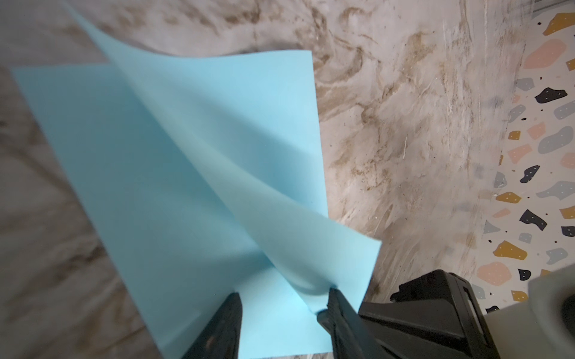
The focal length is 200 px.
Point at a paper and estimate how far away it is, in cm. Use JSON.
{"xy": [166, 181], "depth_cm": 7.3}
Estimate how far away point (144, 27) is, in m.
0.06
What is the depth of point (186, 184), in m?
0.08
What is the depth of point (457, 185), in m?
0.29
